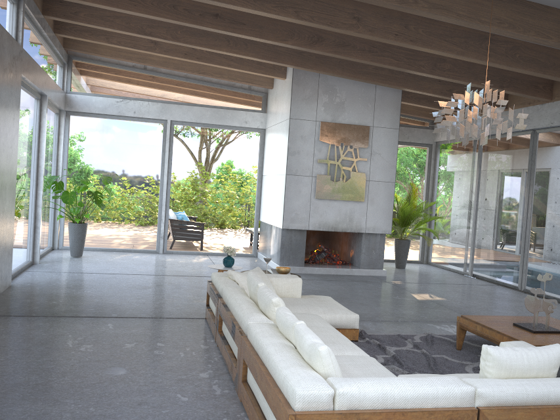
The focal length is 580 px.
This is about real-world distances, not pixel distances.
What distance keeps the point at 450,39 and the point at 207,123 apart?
5.73 meters

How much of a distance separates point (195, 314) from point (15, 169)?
301 cm

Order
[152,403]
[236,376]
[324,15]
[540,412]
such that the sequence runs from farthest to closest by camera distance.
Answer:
[324,15] > [236,376] > [152,403] > [540,412]

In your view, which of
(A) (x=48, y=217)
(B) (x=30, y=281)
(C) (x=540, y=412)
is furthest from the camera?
(A) (x=48, y=217)

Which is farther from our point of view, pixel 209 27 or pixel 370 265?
pixel 370 265

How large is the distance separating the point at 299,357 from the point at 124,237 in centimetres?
897

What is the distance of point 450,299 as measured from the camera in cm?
853

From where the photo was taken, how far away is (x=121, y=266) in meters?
9.70

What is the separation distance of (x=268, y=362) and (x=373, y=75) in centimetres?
732

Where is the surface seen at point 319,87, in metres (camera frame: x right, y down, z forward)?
(0.69, -2.13, 10.14)

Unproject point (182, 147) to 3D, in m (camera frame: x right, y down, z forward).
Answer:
(-1.97, -1.27, 11.78)

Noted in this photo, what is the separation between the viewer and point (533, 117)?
960 centimetres

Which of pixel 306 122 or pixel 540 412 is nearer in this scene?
pixel 540 412

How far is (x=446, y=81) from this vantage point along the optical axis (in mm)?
10007

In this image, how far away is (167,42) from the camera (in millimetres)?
9992

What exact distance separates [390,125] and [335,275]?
113 inches

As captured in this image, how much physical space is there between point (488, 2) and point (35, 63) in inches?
235

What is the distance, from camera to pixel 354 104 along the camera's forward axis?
10302 mm

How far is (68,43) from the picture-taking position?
10.7 meters

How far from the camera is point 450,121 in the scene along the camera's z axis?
4.71 meters

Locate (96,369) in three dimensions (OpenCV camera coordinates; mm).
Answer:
(-1384, 1204, 4415)

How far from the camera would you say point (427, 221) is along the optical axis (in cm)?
1181

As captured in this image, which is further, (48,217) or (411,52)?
(48,217)
